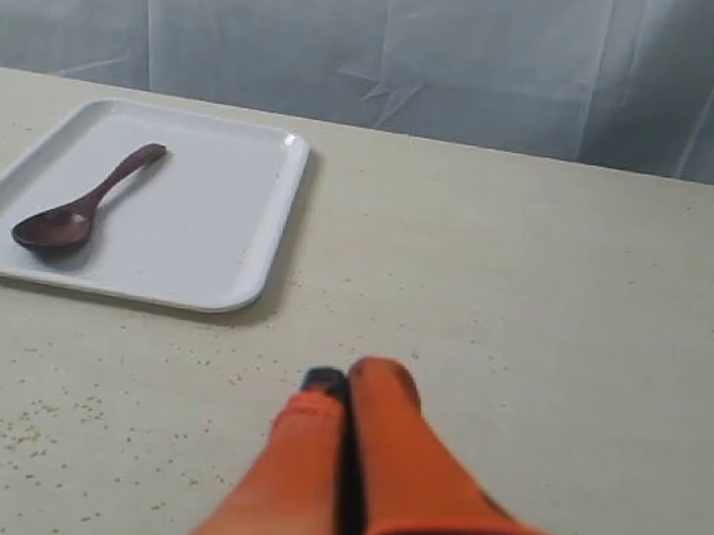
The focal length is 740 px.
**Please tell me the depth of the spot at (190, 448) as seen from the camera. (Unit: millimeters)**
346 mm

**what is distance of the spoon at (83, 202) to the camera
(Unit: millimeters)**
480 mm

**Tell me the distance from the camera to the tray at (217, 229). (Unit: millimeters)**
498 mm

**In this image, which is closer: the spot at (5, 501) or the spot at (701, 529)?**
the spot at (5, 501)

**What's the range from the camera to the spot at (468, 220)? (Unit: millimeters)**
567 mm

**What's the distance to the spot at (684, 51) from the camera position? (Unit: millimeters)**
743 mm

